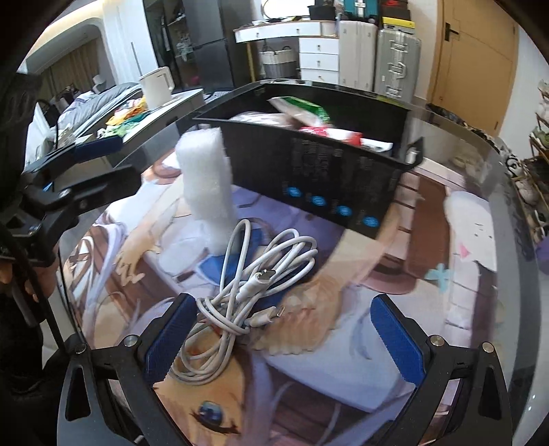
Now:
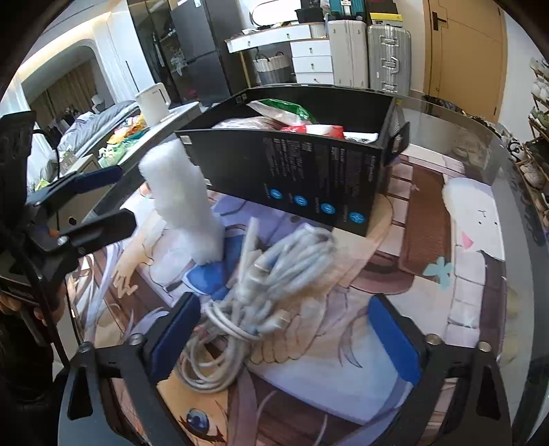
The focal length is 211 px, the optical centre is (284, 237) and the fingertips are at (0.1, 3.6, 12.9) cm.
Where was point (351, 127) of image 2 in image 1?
[368, 134]
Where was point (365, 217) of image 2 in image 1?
[379, 222]
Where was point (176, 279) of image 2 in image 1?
[187, 269]
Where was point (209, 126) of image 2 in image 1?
[227, 117]
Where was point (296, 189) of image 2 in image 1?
[315, 190]
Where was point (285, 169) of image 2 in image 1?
[308, 170]
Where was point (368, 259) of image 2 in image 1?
[377, 261]
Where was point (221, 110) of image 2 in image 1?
[238, 102]
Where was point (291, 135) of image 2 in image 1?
[312, 137]
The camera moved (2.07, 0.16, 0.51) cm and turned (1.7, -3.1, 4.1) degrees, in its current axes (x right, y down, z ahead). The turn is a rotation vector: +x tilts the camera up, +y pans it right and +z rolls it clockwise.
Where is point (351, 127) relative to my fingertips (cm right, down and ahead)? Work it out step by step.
Match in image 1: (368, 134)
Lens distortion: too large to triangulate
Depth by eye ≈ 19.0 cm
Right of the camera ≈ 7.0 cm
Down from the camera ≈ -11.5 cm
Offset = (right, down, depth) - fingertips = (7.0, -11.5, 19.0) - (0.1, 3.6, 12.9) = (6.9, -15.1, 6.1) cm
Is that point where the fingertips would close? no
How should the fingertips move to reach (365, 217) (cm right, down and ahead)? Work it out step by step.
Match in image 1: (379, 222)
Lens distortion: too large to triangulate
Depth by eye ≈ 13.2 cm
Right of the camera ≈ 5.3 cm
Down from the camera ≈ -1.3 cm
Offset = (right, down, depth) - fingertips = (5.3, -1.3, 13.2) - (0.1, 3.6, 12.9) = (5.2, -4.9, 0.3) cm
Is that point where the fingertips would close? no
